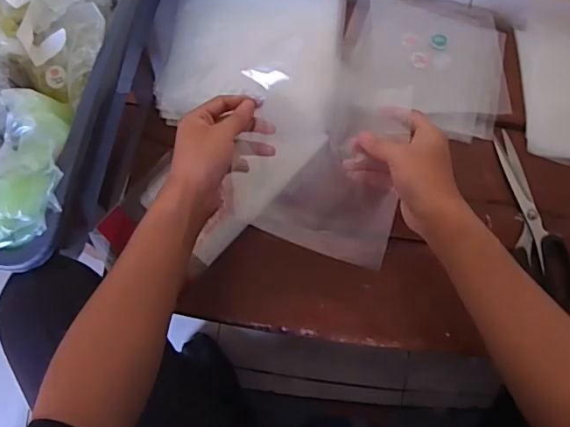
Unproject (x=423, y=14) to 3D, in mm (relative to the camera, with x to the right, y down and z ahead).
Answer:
(181, -257, 650)

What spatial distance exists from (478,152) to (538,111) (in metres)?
0.10

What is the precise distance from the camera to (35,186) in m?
0.45

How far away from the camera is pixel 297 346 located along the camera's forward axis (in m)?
0.84

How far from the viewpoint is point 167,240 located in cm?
43.3

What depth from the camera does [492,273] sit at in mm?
406

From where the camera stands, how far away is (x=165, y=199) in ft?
1.47

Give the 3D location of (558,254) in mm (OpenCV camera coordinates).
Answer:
(304, 52, 545)

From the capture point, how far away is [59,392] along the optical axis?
1.168 feet

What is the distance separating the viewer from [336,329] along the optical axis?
1.787ft

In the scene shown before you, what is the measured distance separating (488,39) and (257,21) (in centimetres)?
30.3

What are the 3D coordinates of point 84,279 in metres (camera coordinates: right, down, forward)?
(-0.201, 0.069, 0.513)

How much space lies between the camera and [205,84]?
0.64m

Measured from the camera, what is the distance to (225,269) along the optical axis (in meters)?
0.57
